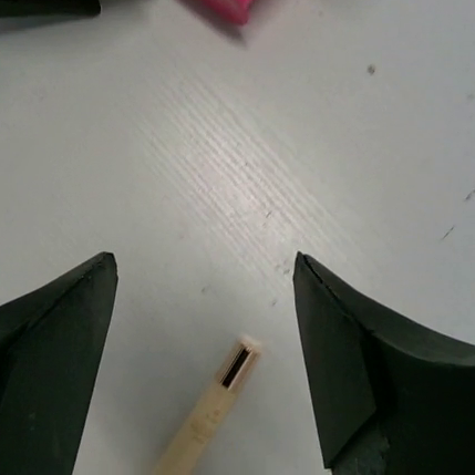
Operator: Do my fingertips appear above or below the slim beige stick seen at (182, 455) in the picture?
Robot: above
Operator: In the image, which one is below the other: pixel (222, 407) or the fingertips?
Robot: pixel (222, 407)
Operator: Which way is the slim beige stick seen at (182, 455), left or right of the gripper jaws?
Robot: left
